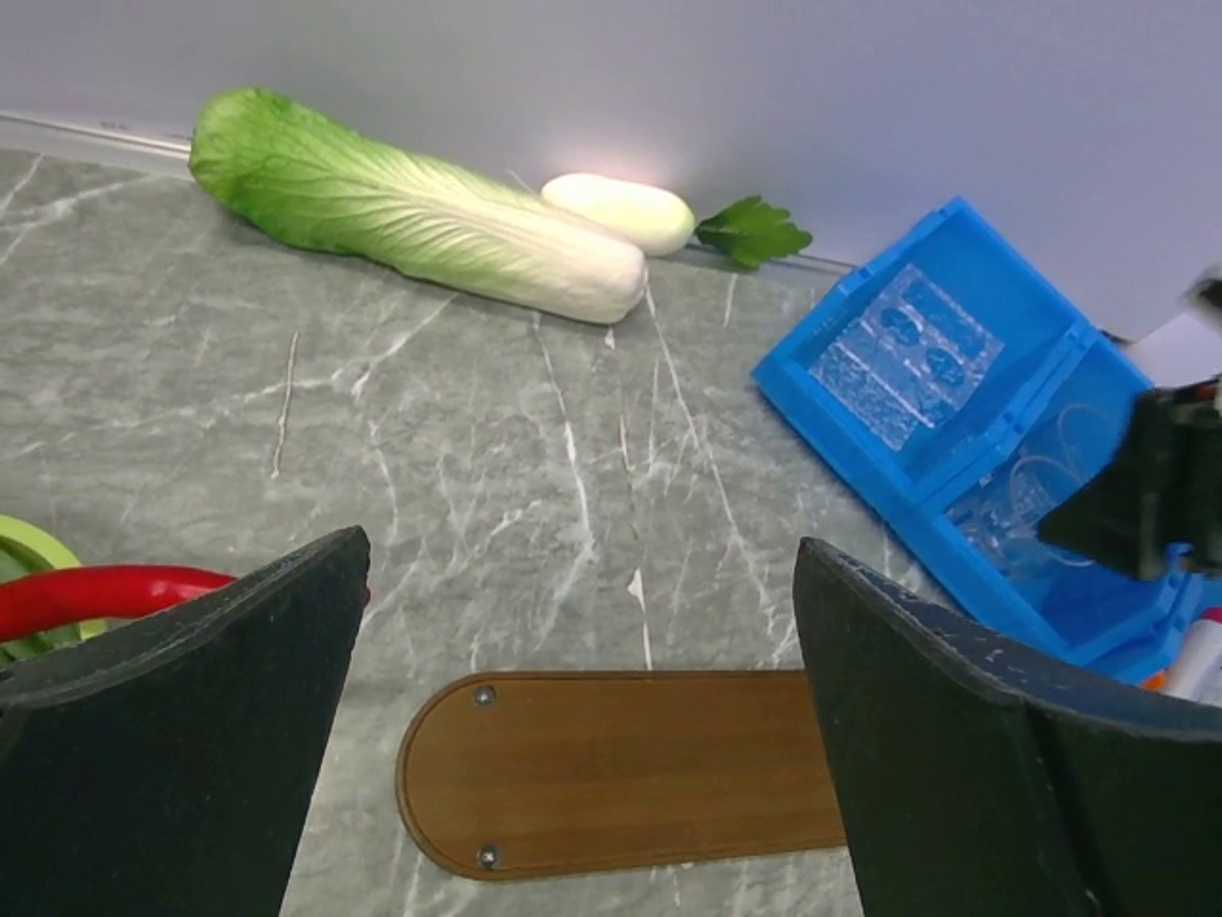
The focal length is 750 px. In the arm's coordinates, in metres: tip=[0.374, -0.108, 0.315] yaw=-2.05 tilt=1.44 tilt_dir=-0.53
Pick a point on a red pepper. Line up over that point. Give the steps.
Red pepper: pixel (48, 600)
Spot straight below the gripper: (406, 767)
Gap right in the picture ≈ -0.152 m
Gap up in the picture ≈ 0.038 m
Picture right, in the arm's axes = (cos(yaw), sin(yaw)) = (cos(-2.05), sin(-2.05)) = (-0.461, -0.887)
Picture up, in the arm's axes = (-sin(yaw), cos(yaw)) = (0.887, -0.461)
Move = gap right × picture right + gap up × picture up = -0.152 × (-0.461, -0.887) + 0.038 × (0.887, -0.461) = (0.104, 0.117) m
New position = tip + move = (0.374, -0.108) + (0.104, 0.117) = (0.478, 0.009) m
Distance to move = √(0.104² + 0.117²) = 0.157 m
Already lined up (within 0.02 m)? 0.157 ≥ 0.02, so no
